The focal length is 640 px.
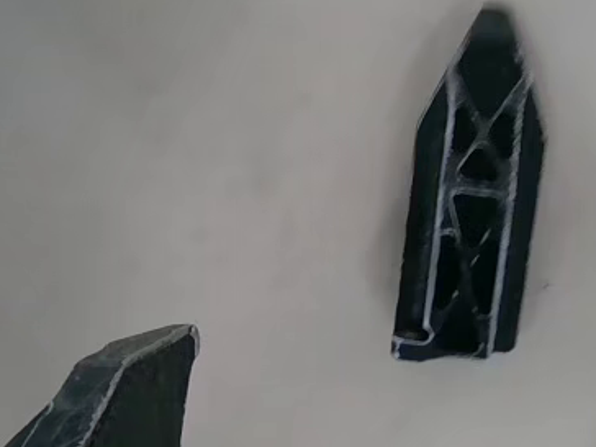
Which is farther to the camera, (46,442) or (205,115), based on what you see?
(205,115)

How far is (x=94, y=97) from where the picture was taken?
174 mm

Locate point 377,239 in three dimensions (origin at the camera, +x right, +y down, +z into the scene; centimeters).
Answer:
(1.9, 0.4, 15.6)

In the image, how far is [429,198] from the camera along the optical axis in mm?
141

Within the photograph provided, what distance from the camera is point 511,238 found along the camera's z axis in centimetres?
13.7

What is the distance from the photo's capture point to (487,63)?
133 millimetres

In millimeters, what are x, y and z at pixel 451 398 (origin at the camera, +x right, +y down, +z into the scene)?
(38, 43, 154)

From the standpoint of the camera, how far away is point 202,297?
0.17 m

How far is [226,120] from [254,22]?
24 millimetres

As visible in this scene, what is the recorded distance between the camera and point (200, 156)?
0.17 m

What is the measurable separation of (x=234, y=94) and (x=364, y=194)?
0.131 ft

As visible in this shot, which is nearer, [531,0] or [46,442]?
[46,442]

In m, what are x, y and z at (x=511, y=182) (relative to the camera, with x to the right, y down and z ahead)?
(0.045, -0.009, 0.134)

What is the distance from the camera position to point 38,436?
0.07 metres

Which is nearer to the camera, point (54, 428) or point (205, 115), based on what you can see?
point (54, 428)

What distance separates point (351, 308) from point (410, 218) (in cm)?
2.8

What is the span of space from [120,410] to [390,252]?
9.3cm

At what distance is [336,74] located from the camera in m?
0.15

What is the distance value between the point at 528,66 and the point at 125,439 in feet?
0.37

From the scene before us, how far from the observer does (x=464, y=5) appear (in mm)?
142

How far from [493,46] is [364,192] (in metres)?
0.04
